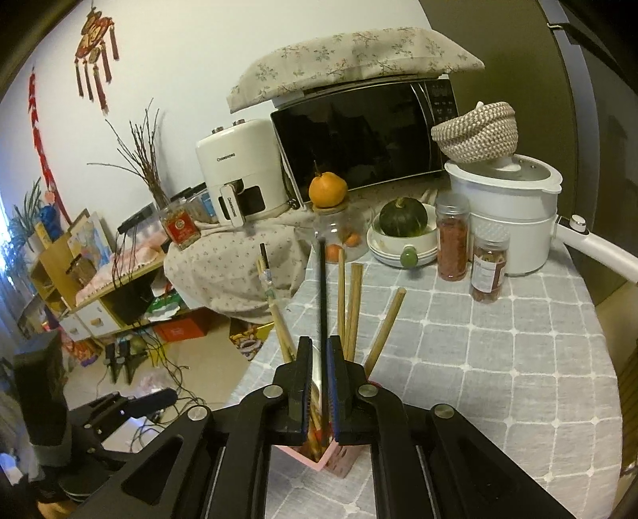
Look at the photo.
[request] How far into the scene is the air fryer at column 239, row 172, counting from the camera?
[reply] around 57.5 centimetres
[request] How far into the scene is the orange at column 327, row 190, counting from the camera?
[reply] around 45.5 centimetres
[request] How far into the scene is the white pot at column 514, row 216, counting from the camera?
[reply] around 27.4 centimetres
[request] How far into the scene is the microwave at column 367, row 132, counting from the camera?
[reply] around 47.3 centimetres
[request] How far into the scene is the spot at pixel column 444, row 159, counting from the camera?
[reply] around 49.4 centimetres
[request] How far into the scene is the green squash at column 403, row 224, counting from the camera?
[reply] around 43.5 centimetres
